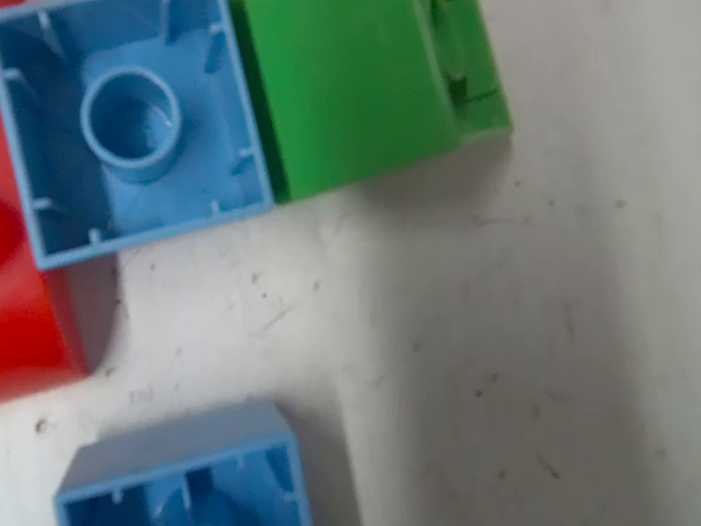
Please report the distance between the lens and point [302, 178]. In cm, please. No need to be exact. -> Its depth is about 9 cm.
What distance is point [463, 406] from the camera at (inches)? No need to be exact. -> It's roughly 4 in from the lens.
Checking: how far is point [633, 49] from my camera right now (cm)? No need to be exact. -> Point [633, 49] sits about 12 cm away.
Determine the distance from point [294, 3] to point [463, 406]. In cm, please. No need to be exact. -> Just about 7 cm.
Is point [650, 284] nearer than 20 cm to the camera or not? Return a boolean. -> True
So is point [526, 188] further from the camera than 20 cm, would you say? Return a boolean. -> False
